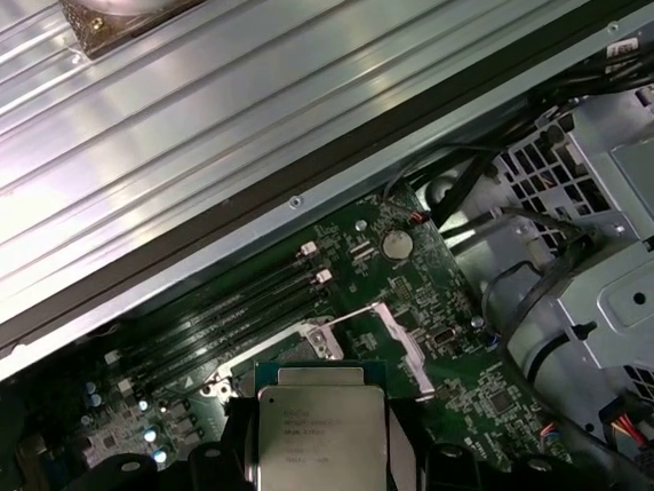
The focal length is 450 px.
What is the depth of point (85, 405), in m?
0.305
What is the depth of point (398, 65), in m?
0.354
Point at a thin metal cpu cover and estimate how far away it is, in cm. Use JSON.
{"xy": [322, 434], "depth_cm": 14.1}
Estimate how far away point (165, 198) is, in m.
0.352
